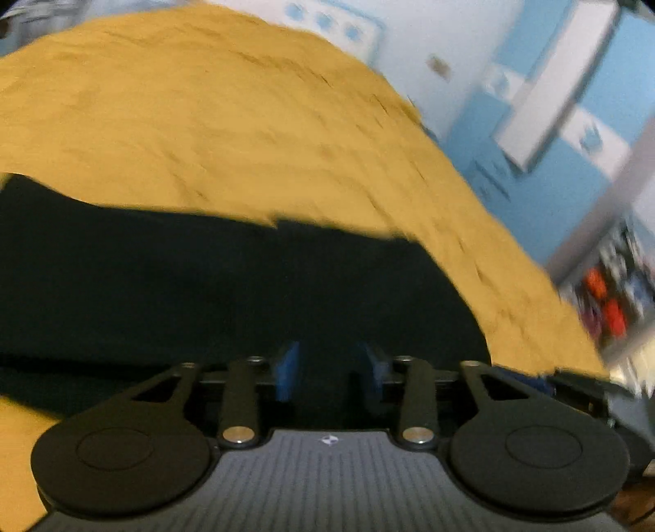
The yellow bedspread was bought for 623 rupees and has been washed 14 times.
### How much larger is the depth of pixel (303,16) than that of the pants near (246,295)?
103.7 cm.

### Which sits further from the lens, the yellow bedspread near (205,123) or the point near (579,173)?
The more distant is the point near (579,173).

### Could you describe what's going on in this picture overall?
A black gripper is reaching toward a dark piece of fabric, possibly clothing, laid out on a yellow cover. Behind it is a room with blue and white furniture and a pale wall. On the right, some colourful items are gathered in the background.

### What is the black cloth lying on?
The black cloth is lying on a yellow bedspread.

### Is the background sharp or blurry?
Somewhat blurry

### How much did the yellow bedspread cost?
The yellow bedspread cost 623 rupees.

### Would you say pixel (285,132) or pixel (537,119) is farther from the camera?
My answer is pixel (537,119).

